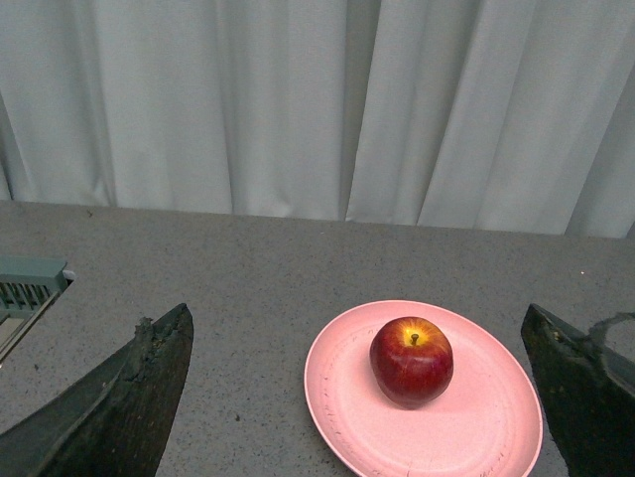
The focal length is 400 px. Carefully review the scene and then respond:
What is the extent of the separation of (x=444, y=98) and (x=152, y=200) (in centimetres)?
51.1

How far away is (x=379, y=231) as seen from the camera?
0.678 meters

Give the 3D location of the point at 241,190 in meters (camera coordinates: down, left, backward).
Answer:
(-0.093, 0.130, -0.683)

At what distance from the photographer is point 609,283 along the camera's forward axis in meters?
0.598

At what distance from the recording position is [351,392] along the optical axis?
39.9 cm

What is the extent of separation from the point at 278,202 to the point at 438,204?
0.274 meters

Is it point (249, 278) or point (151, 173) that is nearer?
point (249, 278)

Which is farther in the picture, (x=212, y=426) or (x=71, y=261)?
(x=71, y=261)

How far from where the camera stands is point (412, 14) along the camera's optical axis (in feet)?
1.694

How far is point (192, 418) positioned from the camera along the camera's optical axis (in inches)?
14.68

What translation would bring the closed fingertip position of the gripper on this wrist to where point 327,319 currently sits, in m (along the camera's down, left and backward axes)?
(0.075, -0.004, -0.392)

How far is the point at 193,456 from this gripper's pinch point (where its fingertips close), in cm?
31.6

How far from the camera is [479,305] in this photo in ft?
1.757

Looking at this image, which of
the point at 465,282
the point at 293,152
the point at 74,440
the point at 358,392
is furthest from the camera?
the point at 293,152

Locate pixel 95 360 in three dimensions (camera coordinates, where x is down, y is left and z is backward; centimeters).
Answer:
(12.5, 24.0, -42.6)

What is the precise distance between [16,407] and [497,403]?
469 millimetres

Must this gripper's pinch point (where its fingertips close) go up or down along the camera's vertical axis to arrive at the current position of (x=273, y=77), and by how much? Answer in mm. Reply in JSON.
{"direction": "up", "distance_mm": 261}

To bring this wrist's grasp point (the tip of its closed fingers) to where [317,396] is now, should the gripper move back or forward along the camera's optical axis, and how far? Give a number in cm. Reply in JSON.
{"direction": "forward", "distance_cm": 28.2}

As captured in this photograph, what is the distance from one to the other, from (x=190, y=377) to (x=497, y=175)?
55.4 centimetres

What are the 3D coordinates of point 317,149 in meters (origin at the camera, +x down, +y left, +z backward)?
(-0.150, 0.000, -0.628)

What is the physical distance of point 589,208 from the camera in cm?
69.3

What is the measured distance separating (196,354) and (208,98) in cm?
37.3

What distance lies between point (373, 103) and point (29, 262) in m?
0.537

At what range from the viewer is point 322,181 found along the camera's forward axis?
65.8 centimetres

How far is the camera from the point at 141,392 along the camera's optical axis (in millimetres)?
74

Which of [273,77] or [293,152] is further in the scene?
[293,152]

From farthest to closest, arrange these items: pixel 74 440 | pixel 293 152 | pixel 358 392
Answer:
pixel 293 152, pixel 358 392, pixel 74 440
